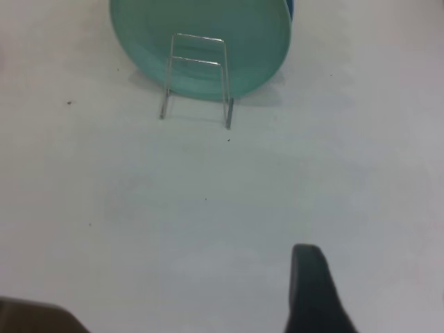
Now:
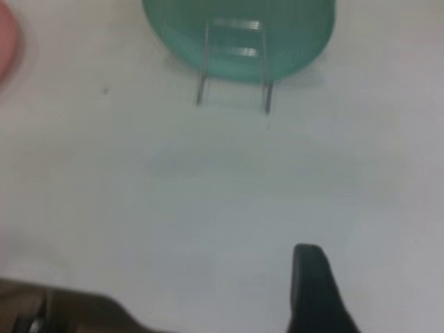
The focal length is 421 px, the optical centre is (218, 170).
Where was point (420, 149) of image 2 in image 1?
[371, 163]
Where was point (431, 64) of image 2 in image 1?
[379, 88]
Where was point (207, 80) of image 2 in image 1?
[171, 97]
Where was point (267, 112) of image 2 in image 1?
[228, 128]
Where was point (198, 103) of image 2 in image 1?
[161, 118]
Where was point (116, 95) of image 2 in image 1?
[80, 109]
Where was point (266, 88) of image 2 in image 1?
[227, 105]
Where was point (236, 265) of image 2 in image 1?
[196, 272]
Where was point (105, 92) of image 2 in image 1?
[68, 106]
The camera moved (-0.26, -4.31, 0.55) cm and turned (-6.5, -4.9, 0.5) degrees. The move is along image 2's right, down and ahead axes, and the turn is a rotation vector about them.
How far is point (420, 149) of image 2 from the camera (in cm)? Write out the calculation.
In image 1: (371, 163)
Lens distortion: small
With the camera's turn undone = (371, 163) rotated by (6.5, 4.9, -0.5) degrees = (414, 112)
Parallax in y = 112 - 149 = -37 px
Pixels from centre = 112 - 170 = -58 px
Depth = (focal length × move down - pixels from centre × move ahead) / parallax = (421 × (-4.31) - (-58) × 0.55) / (-37) = (-1814.51 - (-31.9)) / (-37) = -1782.61 / (-37) = 48.2 cm
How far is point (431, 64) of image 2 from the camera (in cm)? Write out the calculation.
In image 1: (379, 88)
Lens distortion: small
With the camera's turn undone = (379, 88) rotated by (6.5, 4.9, -0.5) degrees = (426, 31)
Parallax in y = 31 - 64 = -33 px
Pixels from centre = 31 - 170 = -139 px
Depth = (focal length × move down - pixels from centre × move ahead) / parallax = (421 × (-4.31) - (-139) × 0.55) / (-33) = (-1814.51 - (-76.45)) / (-33) = -1738.06 / (-33) = 52.7 cm
